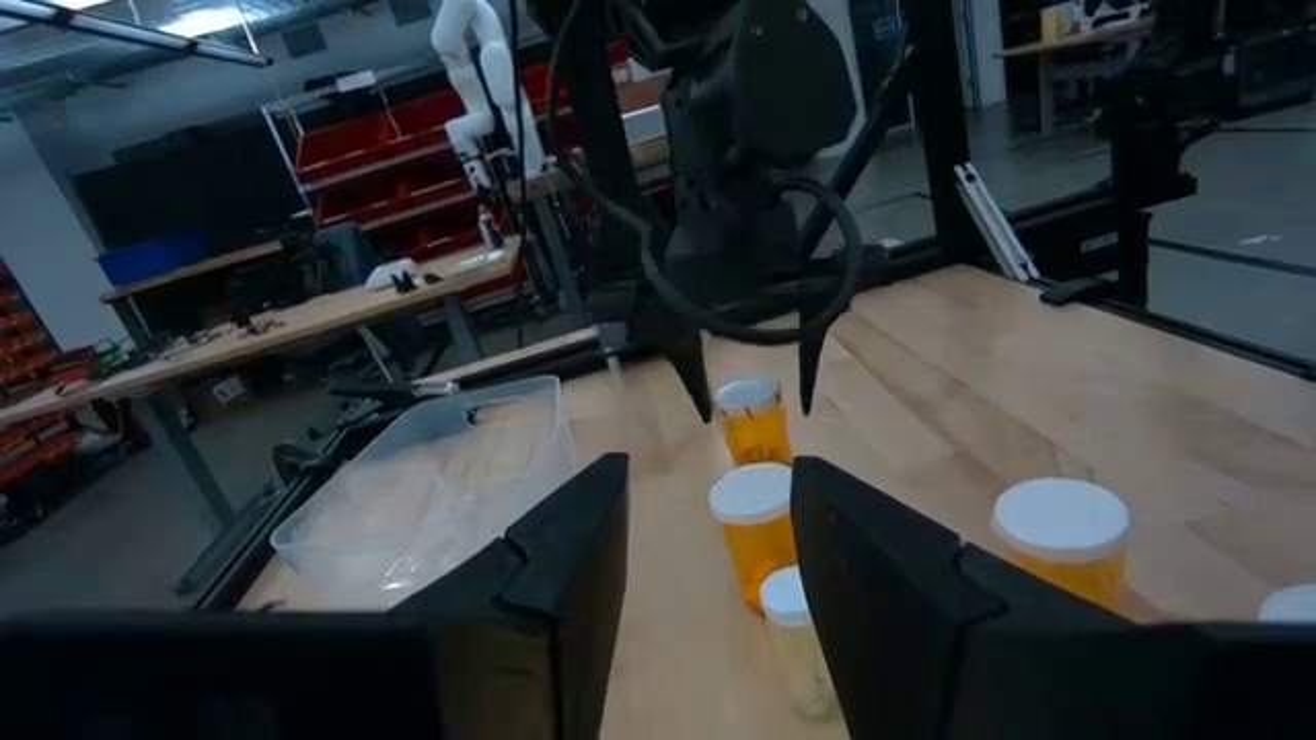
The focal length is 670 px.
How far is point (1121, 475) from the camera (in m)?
0.372
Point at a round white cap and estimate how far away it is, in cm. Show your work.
Pixel: (784, 599)
Edge pixels: (777, 572), (789, 626)
Span in the image = √((789 − 777)² + (626 − 572)²) = 55 px
True span ≈ 2.3 cm
Depth = focal length × true span ÷ span in the image = 670 × 2.3 ÷ 55 = 28.0 cm
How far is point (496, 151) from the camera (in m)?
2.291
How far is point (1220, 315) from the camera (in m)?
2.106
